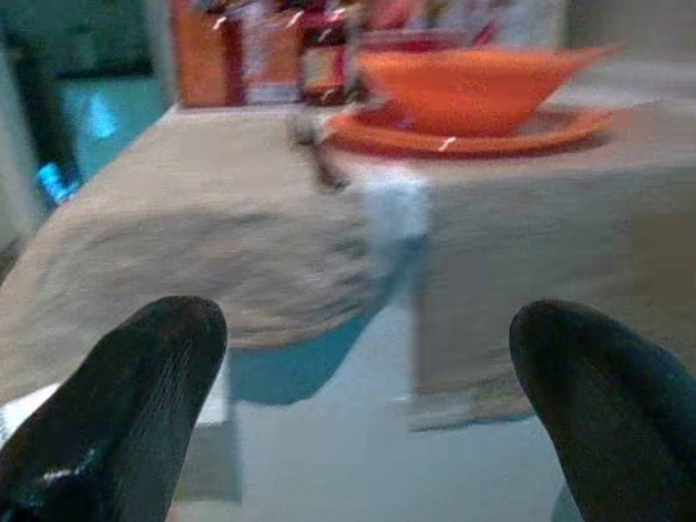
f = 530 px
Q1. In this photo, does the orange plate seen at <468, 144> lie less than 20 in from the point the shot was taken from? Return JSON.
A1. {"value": true}

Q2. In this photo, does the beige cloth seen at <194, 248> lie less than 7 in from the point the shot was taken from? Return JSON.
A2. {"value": false}

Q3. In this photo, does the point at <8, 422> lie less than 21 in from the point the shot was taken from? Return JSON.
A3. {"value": true}

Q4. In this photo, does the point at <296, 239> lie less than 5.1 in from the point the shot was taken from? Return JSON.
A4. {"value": false}

